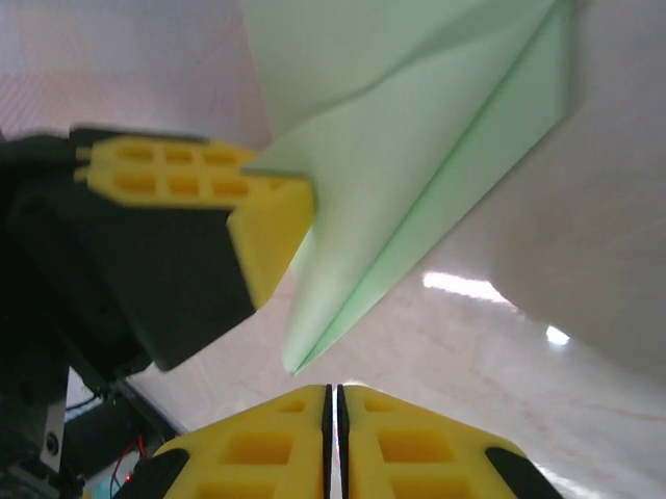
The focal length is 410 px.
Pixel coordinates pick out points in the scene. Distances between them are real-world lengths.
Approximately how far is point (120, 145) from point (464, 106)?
0.095 metres

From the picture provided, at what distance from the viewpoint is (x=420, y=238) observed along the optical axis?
114 millimetres

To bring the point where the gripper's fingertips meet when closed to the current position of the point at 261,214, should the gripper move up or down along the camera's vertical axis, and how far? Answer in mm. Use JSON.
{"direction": "up", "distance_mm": 45}

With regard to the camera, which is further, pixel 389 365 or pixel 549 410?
pixel 389 365

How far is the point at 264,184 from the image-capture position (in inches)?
4.79

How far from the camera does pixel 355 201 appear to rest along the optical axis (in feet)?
0.403

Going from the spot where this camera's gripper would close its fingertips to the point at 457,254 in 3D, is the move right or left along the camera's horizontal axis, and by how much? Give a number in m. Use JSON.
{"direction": "right", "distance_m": 0.033}

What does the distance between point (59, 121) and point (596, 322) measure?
1.210 ft

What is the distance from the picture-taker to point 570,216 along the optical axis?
8.6 centimetres

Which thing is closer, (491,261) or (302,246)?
(491,261)

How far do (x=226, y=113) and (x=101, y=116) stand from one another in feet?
0.457

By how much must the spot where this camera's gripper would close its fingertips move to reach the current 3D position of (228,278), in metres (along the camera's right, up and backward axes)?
(-0.028, 0.028, -0.017)

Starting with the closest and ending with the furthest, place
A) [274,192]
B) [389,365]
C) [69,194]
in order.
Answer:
[69,194] < [274,192] < [389,365]

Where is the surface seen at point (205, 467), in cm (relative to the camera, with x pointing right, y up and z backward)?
(-1.8, -3.1, -5.9)

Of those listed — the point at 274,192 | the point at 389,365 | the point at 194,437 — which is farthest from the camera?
the point at 389,365

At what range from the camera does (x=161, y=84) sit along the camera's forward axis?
0.613ft

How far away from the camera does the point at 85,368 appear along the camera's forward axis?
0.115 m

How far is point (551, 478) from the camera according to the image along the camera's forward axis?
0.359 ft

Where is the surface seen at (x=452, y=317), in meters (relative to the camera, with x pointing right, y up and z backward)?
(0.035, -0.019, -0.115)

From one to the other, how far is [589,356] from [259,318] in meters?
0.137

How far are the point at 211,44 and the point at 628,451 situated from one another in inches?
6.96

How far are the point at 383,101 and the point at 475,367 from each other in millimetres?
78

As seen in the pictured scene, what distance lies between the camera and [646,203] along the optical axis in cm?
7.6

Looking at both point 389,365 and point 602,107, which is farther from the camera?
point 389,365

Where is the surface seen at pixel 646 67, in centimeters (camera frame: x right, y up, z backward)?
(5.5, 3.2, -7.0)

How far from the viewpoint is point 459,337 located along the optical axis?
4.56 inches

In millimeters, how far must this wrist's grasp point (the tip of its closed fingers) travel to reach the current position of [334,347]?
66
